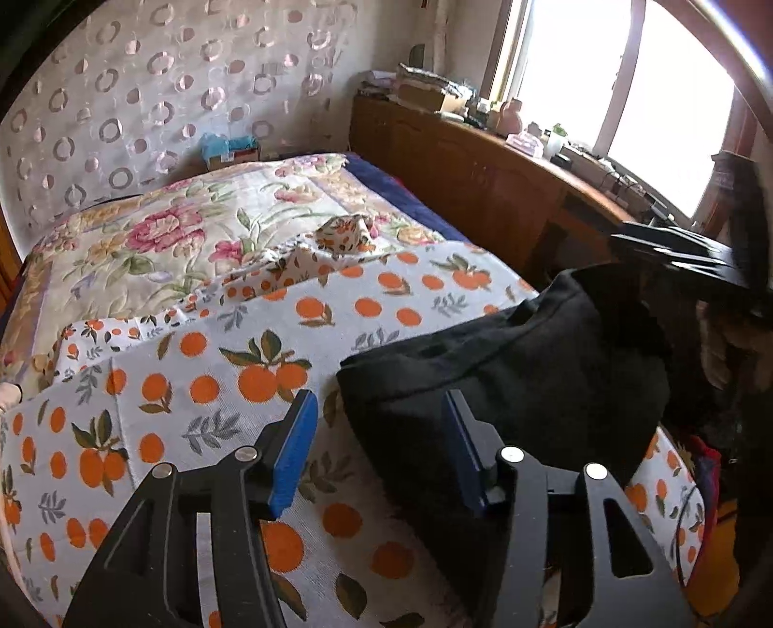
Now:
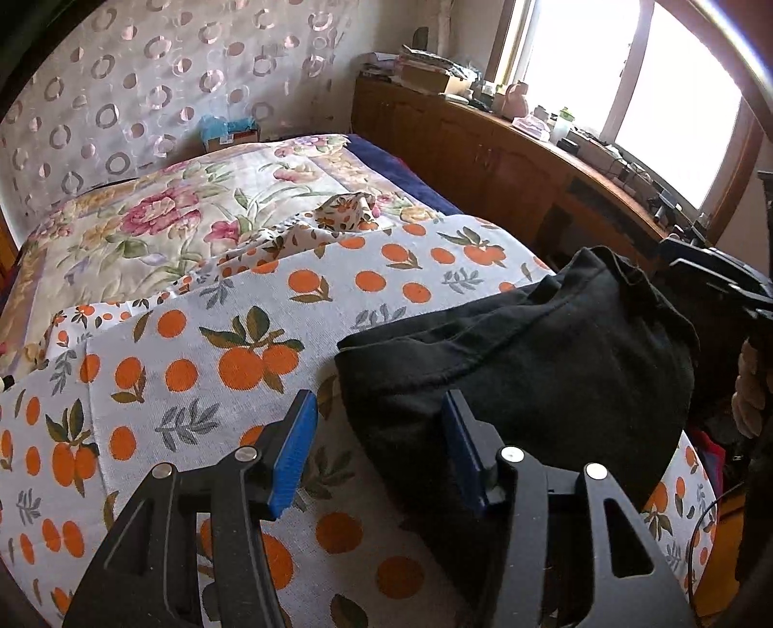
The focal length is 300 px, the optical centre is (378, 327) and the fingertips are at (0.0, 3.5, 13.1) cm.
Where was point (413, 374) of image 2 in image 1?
[404, 386]
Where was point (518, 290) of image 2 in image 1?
[500, 312]
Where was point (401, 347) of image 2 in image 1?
[394, 362]
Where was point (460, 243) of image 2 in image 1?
[449, 269]
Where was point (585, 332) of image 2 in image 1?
[558, 350]
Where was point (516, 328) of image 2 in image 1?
[495, 348]
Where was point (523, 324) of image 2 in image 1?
[501, 345]
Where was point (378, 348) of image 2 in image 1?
[374, 365]
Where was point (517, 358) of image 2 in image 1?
[497, 374]
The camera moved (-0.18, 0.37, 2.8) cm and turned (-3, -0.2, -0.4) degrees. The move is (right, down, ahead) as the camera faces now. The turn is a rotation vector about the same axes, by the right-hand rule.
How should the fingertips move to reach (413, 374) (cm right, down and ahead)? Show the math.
Match in image 1: (404, 386)
Lens distortion: small
Without the rotation = (404, 386) rotated by (3, 0.2, 0.4) degrees = (404, 370)
Parallax in x = 404 − 413 = -9 px, too small to triangulate
Estimated depth ≈ 13.3 cm
Right of the camera = (x − centre x) × depth / focal length = (413 − 378) × 13.3 / 300 = 1.6 cm
Down from the camera = (y − centre y) × depth / focal length = (374 − 327) × 13.3 / 300 = 2.1 cm
From the fingertips = (right, down, depth) − fingertips = (1.6, 2.1, 13.3) − (0.0, 3.5, 13.1) = (1.6, -1.4, 0.2) cm
Is that point where the fingertips would close? maybe
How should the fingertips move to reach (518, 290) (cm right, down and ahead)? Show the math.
Match in image 1: (500, 312)
Lens distortion: too large to triangulate
Estimated depth ≈ 19.7 cm
Right of the camera ≈ 10.1 cm
Down from the camera ≈ -2.7 cm
From the fingertips = (right, down, depth) − fingertips = (10.1, -2.7, 19.7) − (0.0, 3.5, 13.1) = (10.1, -6.2, 6.6) cm
Is that point where the fingertips would close? no
